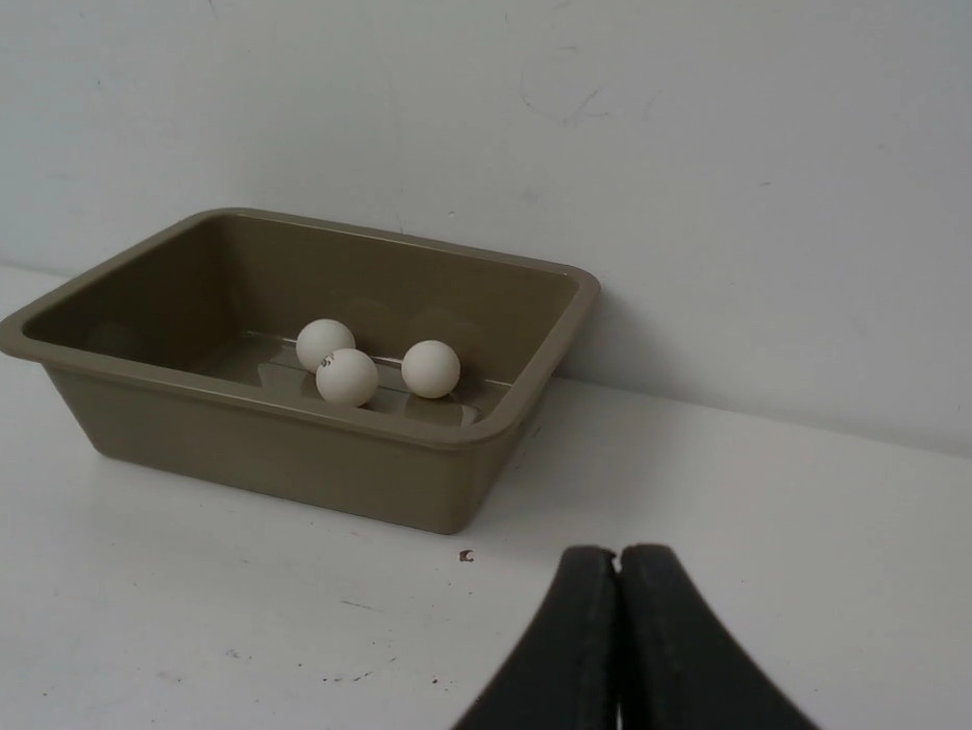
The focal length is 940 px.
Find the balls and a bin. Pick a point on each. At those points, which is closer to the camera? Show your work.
Balls: pixel (347, 379), depth ≈ 62.8 cm
Bin: pixel (266, 453), depth ≈ 53.2 cm
Depths: 53.2 < 62.8
Closer: bin
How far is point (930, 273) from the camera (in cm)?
60.3
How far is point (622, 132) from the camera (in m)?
0.609
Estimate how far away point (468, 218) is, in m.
0.673
